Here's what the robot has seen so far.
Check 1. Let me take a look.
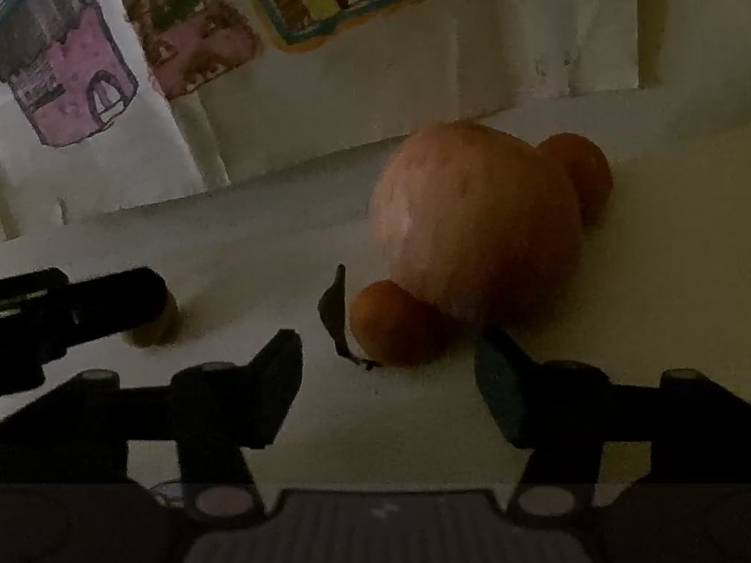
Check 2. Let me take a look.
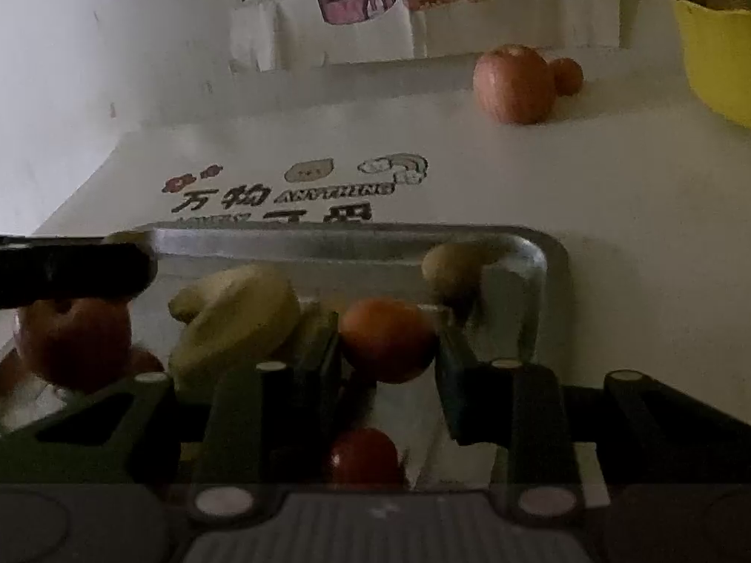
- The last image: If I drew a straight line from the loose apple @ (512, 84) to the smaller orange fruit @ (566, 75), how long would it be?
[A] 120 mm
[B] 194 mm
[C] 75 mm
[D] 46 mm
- [C] 75 mm
